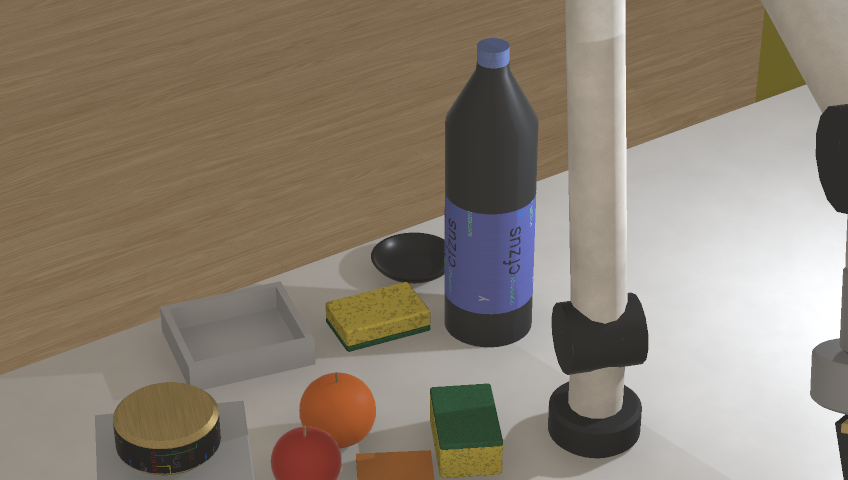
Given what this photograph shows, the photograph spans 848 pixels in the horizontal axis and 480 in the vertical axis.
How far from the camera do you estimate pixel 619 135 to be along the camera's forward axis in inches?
66.45

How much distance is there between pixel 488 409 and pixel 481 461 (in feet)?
0.175

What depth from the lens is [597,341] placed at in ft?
5.719

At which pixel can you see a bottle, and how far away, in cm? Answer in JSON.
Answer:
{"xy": [490, 204], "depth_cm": 186.0}

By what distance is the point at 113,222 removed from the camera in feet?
12.236

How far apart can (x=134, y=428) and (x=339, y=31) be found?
2.888m

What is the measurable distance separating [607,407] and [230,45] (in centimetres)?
267.6

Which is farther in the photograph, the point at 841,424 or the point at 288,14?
the point at 288,14

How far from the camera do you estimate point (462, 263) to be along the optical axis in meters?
1.907

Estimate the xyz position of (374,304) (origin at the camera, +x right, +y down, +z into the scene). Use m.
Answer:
(-0.049, 0.064, 1.969)

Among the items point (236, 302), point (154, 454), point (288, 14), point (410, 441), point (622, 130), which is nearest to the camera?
point (154, 454)

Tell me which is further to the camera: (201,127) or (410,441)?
(201,127)

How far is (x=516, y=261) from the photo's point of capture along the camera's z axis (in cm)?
190.4

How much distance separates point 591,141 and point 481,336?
0.328m

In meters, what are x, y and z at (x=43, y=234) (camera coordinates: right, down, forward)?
(-0.711, -0.010, 3.695)

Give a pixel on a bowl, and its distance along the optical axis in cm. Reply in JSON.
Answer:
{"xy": [410, 257], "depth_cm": 207.9}

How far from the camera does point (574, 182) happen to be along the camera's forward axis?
67.25 inches

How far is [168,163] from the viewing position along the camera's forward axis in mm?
3912

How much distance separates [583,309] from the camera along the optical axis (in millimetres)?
1747
